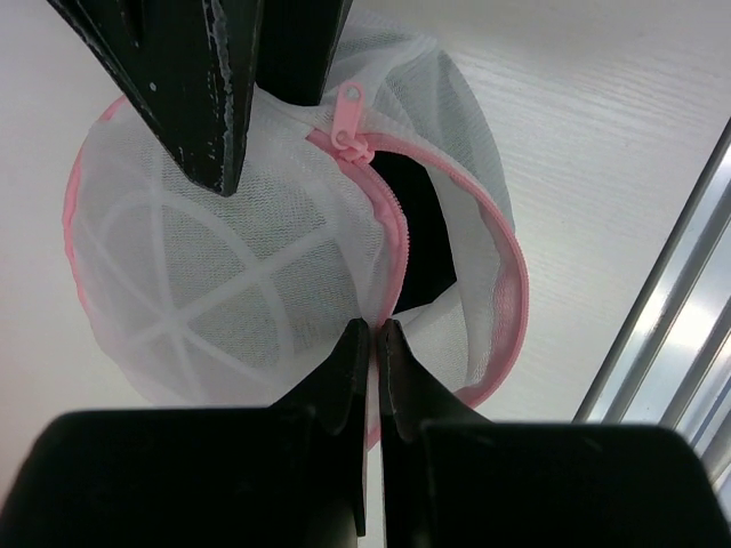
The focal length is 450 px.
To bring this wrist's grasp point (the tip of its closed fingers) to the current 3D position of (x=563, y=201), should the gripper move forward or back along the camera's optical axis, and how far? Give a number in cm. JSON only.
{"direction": "forward", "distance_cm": 9.1}

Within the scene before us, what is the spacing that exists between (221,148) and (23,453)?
0.334 metres

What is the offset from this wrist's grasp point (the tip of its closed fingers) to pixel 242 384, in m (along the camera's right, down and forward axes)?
(-0.048, 0.021, 0.012)

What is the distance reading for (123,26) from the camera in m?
0.090

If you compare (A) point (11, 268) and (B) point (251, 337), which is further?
(A) point (11, 268)

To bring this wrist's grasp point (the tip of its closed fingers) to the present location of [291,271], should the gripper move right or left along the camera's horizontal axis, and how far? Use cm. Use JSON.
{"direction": "left", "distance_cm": 2.6}

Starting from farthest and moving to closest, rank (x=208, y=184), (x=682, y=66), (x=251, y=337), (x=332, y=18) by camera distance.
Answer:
1. (x=682, y=66)
2. (x=251, y=337)
3. (x=332, y=18)
4. (x=208, y=184)

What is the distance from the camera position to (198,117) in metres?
0.099

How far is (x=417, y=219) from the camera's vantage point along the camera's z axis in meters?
0.235

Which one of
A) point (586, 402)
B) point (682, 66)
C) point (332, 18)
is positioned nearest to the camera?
point (332, 18)

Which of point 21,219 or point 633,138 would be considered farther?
point 21,219

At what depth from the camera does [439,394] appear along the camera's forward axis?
86 mm

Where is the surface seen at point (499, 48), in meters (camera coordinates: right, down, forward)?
(0.066, -0.116, 0.228)

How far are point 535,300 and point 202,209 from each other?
0.189 meters

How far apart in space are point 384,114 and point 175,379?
0.125 metres

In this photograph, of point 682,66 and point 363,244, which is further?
point 682,66

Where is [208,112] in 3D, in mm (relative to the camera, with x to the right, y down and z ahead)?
(-36, -36, 98)

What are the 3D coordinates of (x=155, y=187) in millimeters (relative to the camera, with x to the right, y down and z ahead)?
(-69, -28, 142)

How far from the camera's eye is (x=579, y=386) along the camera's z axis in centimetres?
26.1

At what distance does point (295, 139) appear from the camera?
0.135 m

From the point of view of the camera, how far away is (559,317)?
0.254 m

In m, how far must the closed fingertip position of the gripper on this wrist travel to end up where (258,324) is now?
0.039

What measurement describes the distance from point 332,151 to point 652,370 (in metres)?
0.230

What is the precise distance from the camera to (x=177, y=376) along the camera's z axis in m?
0.170

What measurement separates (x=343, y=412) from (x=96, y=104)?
26.5 centimetres

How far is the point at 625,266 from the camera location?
9.63 inches

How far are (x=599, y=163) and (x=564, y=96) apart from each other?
0.040m
